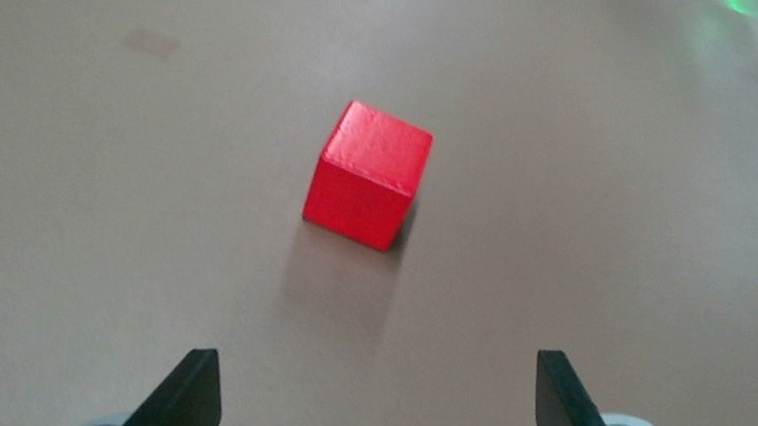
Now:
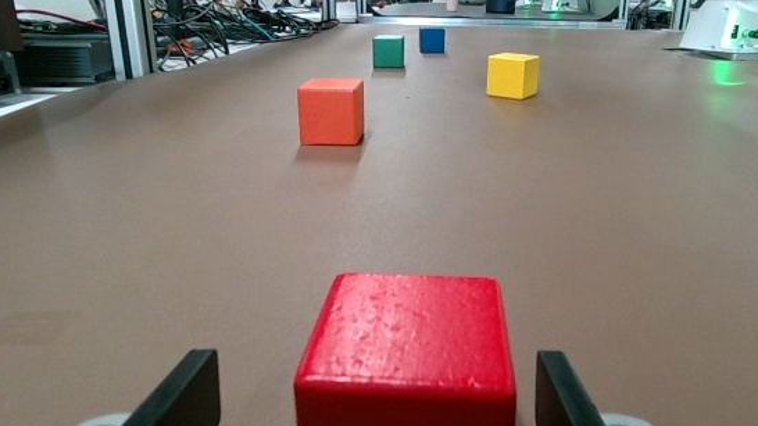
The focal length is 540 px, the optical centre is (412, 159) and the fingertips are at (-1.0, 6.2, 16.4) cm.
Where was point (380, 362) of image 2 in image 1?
[360, 158]
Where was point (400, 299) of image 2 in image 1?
[379, 128]
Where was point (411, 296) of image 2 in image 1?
[385, 129]
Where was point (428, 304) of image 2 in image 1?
[392, 137]
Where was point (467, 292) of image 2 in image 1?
[414, 138]
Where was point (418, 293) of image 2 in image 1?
[389, 128]
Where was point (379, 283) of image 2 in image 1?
[371, 113]
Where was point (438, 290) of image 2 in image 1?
[399, 131]
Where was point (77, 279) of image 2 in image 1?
[175, 12]
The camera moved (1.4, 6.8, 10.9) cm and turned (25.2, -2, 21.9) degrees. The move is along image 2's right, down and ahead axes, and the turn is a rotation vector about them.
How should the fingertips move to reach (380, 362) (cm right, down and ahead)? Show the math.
Match in image 1: (360, 158)
Lens distortion: small
With the camera's turn undone = (360, 158) rotated by (-25.2, 2, -21.9) degrees = (427, 424)
Parallax in y = 424 - 362 = 62 px
Pixels from centre = 424 - 159 = 265 px
Depth = (focal length · move down - pixels from centre · move ahead) / parallax = (540 · 6.8 - 265 · 10.9) / 62 = (3672 - 2888.5) / 62 = 783.5 / 62 = 12.6 cm
Right of the camera = (x - centre x) · depth / focal length = (380 - 412) · 12.6 / 540 = -0.7 cm
Down from the camera = (y - centre y) · depth / focal length = (362 - 159) · 12.6 / 540 = 4.7 cm
Offset = (right, down, depth) - fingertips = (-0.7, 4.7, 12.6) - (-1.0, 6.2, 16.4) = (0.3, -1.5, -3.8) cm
Between the fingers? maybe
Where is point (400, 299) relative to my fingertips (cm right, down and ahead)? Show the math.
Match in image 1: (379, 128)
Lens distortion: small
With the camera's turn undone = (379, 128) rotated by (-25.2, 2, -21.9) degrees = (434, 382)
Parallax in y = 382 - 299 = 83 px
Pixels from centre = 382 - 159 = 223 px
Depth = (focal length · move down - pixels from centre · move ahead) / parallax = (540 · 6.8 - 223 · 10.9) / 83 = (3672 - 2430.7) / 83 = 1241.3 / 83 = 15.0 cm
Right of the camera = (x - centre x) · depth / focal length = (400 - 412) · 15.0 / 540 = -0.3 cm
Down from the camera = (y - centre y) · depth / focal length = (299 - 159) · 15.0 / 540 = 3.9 cm
Offset = (right, down, depth) - fingertips = (-0.3, 3.9, 15.0) - (-1.0, 6.2, 16.4) = (0.7, -2.3, -1.4) cm
Between the fingers? no
